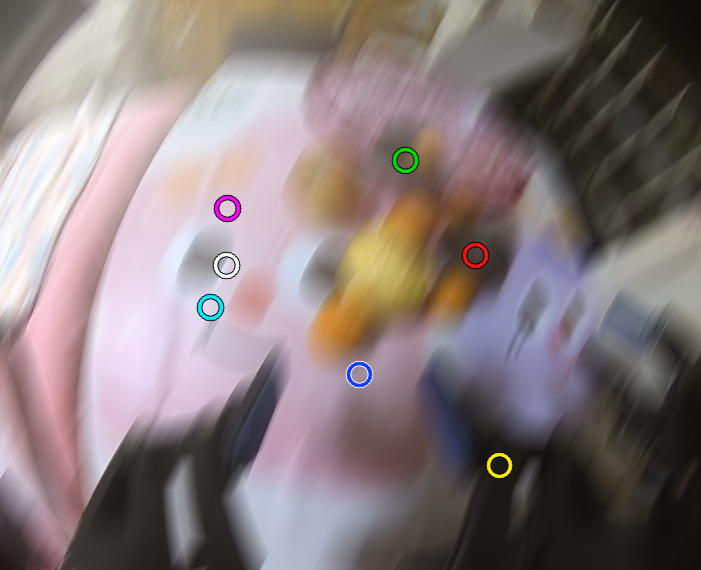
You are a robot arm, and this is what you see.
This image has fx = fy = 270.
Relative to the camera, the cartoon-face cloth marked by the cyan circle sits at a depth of 0.202 metres.
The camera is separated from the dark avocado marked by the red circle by 0.196 metres.
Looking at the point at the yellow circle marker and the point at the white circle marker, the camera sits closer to the point at the yellow circle marker.
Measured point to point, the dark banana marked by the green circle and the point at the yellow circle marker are 0.252 metres apart.
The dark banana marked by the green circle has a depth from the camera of 0.232 metres.
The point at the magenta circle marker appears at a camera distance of 0.229 metres.
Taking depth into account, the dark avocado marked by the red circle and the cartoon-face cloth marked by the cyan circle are 0.218 metres apart.
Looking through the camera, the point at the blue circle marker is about 0.212 metres away.
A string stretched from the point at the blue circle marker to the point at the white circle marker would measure 0.145 metres.
